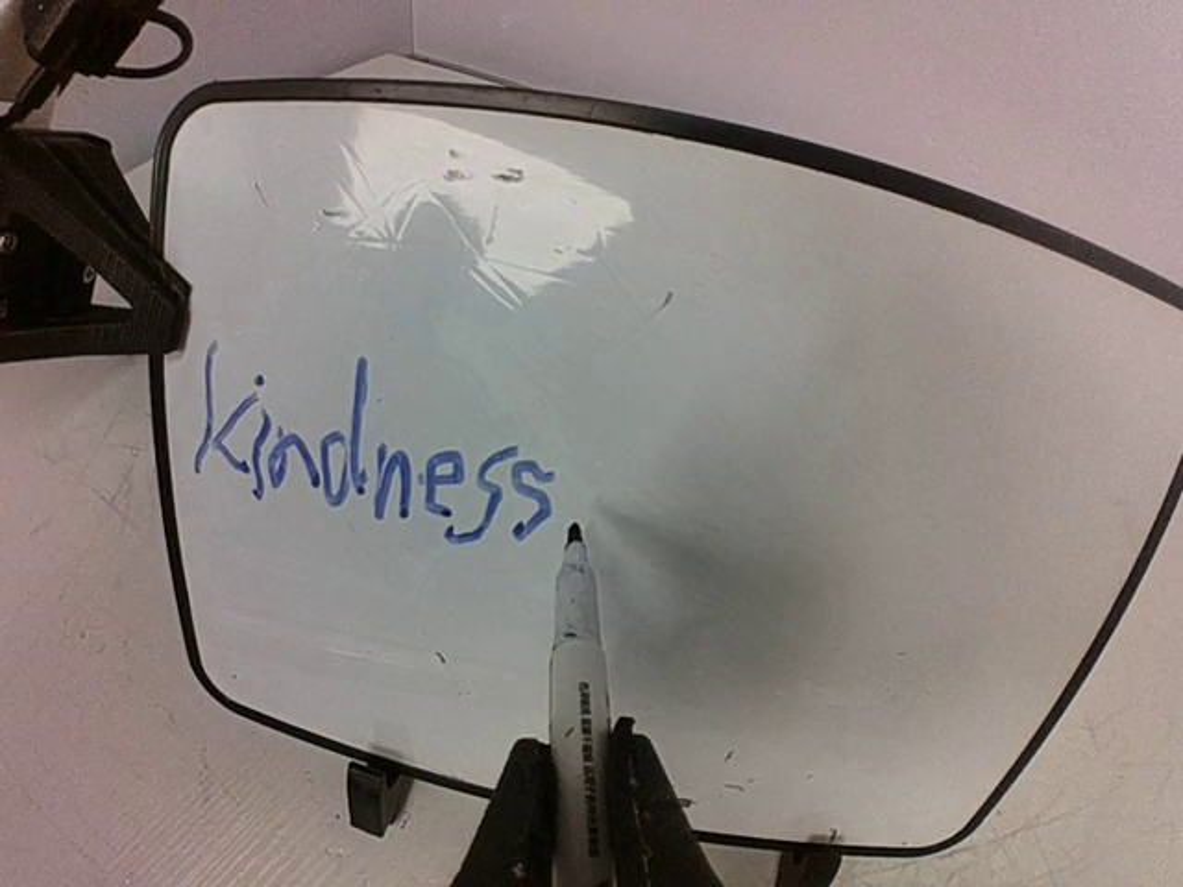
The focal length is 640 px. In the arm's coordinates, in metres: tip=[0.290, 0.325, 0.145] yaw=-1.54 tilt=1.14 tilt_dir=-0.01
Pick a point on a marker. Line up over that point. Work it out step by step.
Marker: pixel (581, 721)
Going straight down, the gripper lands at: (591, 767)
Offset right in the picture ~ -0.002 m
Offset up in the picture ~ 0.005 m
Picture right, in the arm's axes = (cos(yaw), sin(yaw)) = (cos(-1.54), sin(-1.54)) = (0.031, -1.000)
Picture up, in the arm's axes = (-sin(yaw), cos(yaw)) = (1.000, 0.031)
Move = offset right * picture right + offset up * picture up = -0.002 * (0.031, -1.000) + 0.005 * (1.000, 0.031) = (0.005, 0.002) m
Goal = tip + move = (0.290, 0.325) + (0.005, 0.002) = (0.295, 0.327) m
Length of the move = sqrt(0.005**2 + 0.002**2) = 0.005 m
Lined up before moving (within 0.02 m)? 0.005 < 0.02, so yes
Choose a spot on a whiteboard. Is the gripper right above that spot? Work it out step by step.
Whiteboard: pixel (853, 416)
Going straight down, the gripper lands at: (591, 767)
Offset right in the picture ~ 0.058 m
Offset up in the picture ~ 0.068 m
Picture right, in the arm's axes = (cos(yaw), sin(yaw)) = (cos(-1.54), sin(-1.54)) = (0.031, -1.000)
Picture up, in the arm's axes = (-sin(yaw), cos(yaw)) = (1.000, 0.031)
Move = offset right * picture right + offset up * picture up = 0.058 * (0.031, -1.000) + 0.068 * (1.000, 0.031) = (0.070, -0.056) m
Goal = tip + move = (0.290, 0.325) + (0.070, -0.056) = (0.360, 0.269) m
Length of the move = sqrt(0.070**2 + (-0.056)**2) = 0.090 m
Lined up (within 0.02 m)? 0.090 >= 0.02, so no
